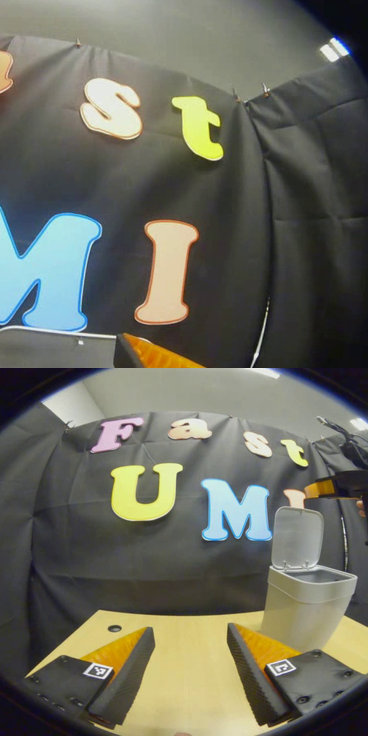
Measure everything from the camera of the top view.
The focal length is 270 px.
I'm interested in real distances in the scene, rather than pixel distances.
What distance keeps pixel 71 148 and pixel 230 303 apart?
647 millimetres

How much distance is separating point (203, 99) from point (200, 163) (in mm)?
316

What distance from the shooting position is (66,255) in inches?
18.36

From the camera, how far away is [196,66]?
0.999 meters

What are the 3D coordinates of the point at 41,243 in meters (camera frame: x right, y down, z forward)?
(-0.276, 0.133, 0.440)

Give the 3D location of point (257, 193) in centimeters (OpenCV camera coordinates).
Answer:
(26.3, 2.7, 88.7)

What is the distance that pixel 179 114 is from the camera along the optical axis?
82.9 centimetres

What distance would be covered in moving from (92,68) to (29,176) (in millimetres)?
454

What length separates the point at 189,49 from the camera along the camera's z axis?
3.307ft

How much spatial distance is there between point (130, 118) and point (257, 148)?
0.514m

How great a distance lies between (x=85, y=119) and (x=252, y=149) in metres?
0.611

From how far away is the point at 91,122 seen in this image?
62.0 centimetres

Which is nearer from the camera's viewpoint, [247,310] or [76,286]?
[76,286]

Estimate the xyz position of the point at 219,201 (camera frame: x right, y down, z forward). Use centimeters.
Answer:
(10.9, 5.6, 78.9)

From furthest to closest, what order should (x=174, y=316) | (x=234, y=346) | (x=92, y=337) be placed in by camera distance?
1. (x=234, y=346)
2. (x=174, y=316)
3. (x=92, y=337)

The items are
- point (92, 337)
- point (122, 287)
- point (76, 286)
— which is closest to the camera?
point (92, 337)

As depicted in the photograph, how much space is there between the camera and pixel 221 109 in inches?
38.52

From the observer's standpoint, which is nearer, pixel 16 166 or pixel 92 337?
pixel 92 337

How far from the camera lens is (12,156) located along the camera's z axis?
0.465 metres

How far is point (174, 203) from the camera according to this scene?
2.242ft

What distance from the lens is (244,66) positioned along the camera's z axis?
1179 millimetres

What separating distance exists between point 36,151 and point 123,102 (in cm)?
31.6

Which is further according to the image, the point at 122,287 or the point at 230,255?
the point at 230,255
